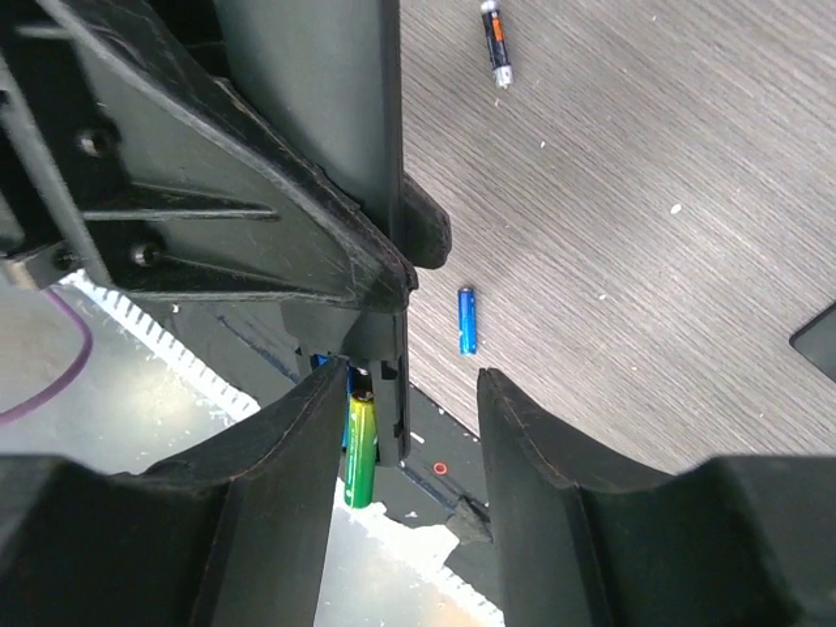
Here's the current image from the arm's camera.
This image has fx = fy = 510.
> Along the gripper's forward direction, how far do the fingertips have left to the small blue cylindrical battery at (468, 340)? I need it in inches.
4.4in.
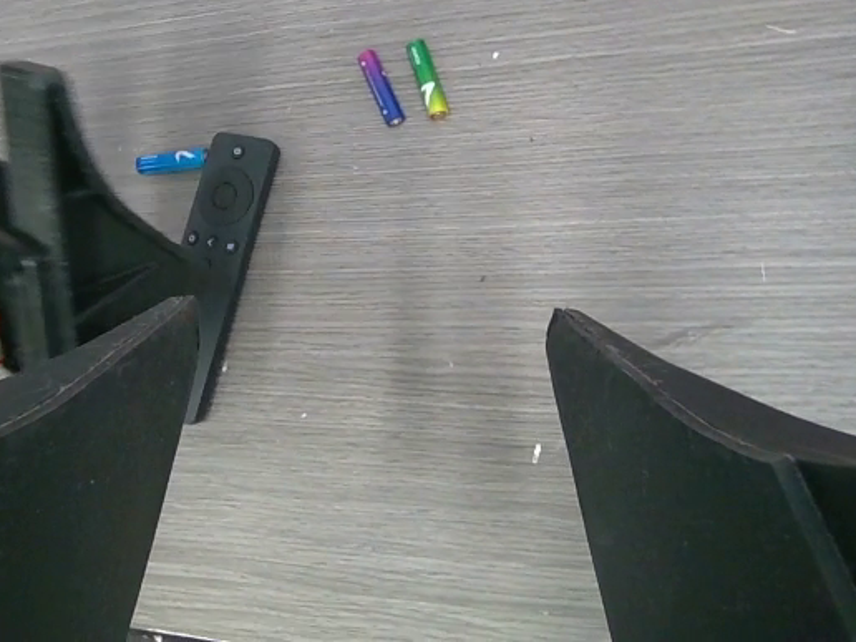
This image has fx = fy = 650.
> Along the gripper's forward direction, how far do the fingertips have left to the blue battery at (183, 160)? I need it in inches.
7.0in.
